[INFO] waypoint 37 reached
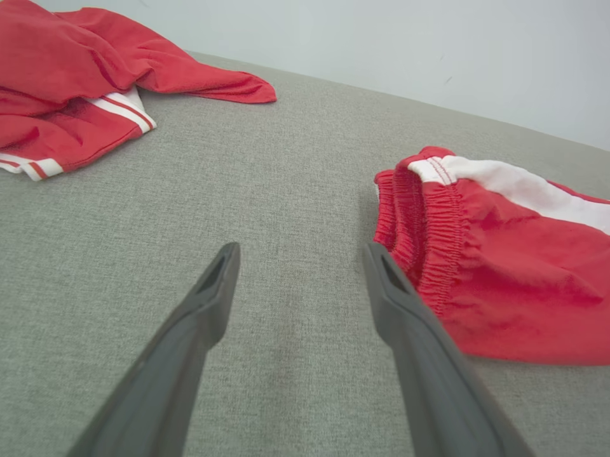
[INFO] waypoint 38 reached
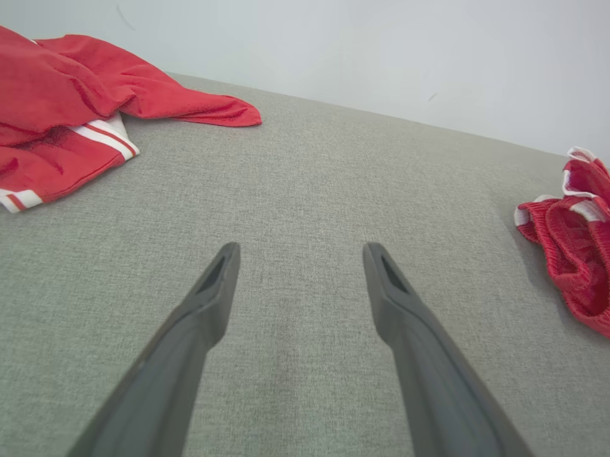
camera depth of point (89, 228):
0.184m
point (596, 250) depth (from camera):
0.222m
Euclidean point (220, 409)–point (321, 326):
0.066m
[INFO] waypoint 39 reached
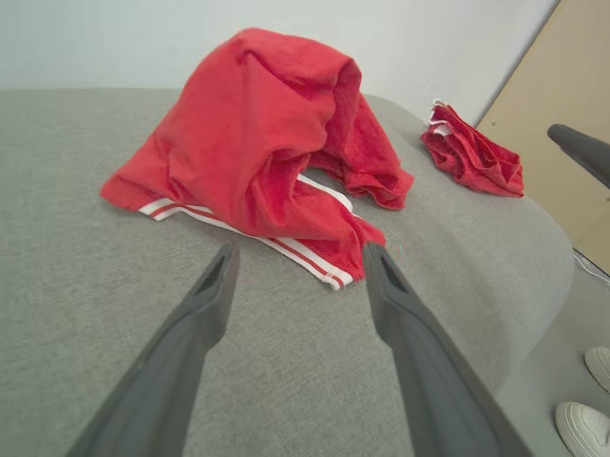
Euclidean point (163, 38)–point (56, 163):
0.360m
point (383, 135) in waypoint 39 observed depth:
0.280m
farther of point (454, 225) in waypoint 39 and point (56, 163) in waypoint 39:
Point (454, 225) in waypoint 39
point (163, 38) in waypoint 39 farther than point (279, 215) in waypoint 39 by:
0.276m
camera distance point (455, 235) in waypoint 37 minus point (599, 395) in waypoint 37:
-0.030m
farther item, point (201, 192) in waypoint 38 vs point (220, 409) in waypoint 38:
Point (201, 192) in waypoint 38
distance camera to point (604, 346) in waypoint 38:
0.220m
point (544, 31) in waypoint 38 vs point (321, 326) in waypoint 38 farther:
Point (544, 31) in waypoint 38
